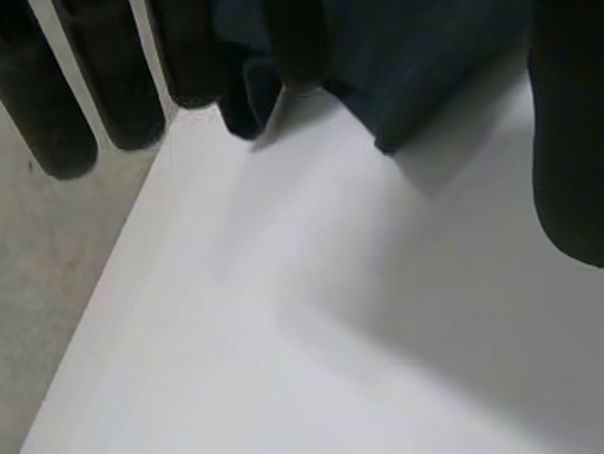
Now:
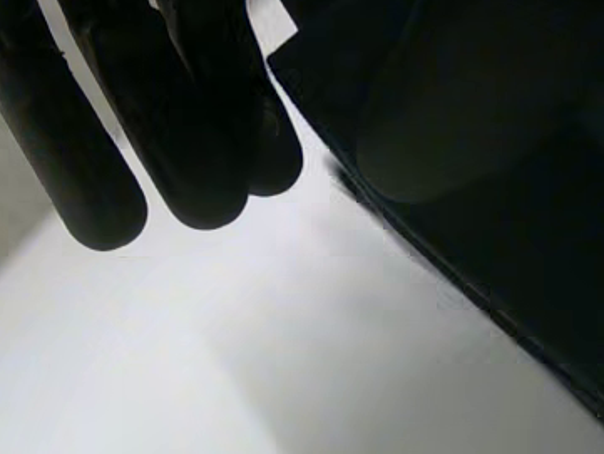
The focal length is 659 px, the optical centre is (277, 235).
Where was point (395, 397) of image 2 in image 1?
[497, 207]
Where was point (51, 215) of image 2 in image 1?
[111, 247]
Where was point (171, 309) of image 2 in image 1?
[232, 259]
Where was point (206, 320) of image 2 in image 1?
[268, 249]
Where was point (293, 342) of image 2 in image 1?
[362, 218]
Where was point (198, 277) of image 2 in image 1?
[250, 216]
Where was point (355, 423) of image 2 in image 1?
[458, 258]
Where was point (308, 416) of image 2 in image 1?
[402, 280]
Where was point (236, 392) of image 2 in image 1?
[317, 299]
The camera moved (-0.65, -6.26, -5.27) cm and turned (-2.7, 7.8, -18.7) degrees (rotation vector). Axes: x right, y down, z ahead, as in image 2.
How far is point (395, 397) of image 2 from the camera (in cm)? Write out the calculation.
Match in image 1: (497, 207)
Lens distortion: small
With the camera's turn undone = (497, 207) rotated by (2.7, -7.8, 18.7) degrees = (405, 233)
Disparity in y = 233 − 397 = -164 px
Pixels from centre = 233 − 235 = -2 px
Depth = (focal length × move down − pixels from centre × move ahead) ÷ disparity = (659 × (-6.26) − (-2) × (-5.27)) ÷ (-164) = (-4125.34 − 10.54) ÷ (-164) = -4135.88 ÷ (-164) = 25.2 cm
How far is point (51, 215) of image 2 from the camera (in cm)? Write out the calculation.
Match in image 1: (111, 247)
Lens distortion: small
With the camera's turn undone = (111, 247) rotated by (2.7, -7.8, 18.7) degrees = (23, 145)
Disparity in y = 145 − 215 = -70 px
Pixels from centre = 145 − 235 = -90 px
Depth = (focal length × move down − pixels from centre × move ahead) ÷ disparity = (659 × (-6.26) − (-90) × (-5.27)) ÷ (-70) = (-4125.34 − 474.3) ÷ (-70) = -4599.64 ÷ (-70) = 65.7 cm
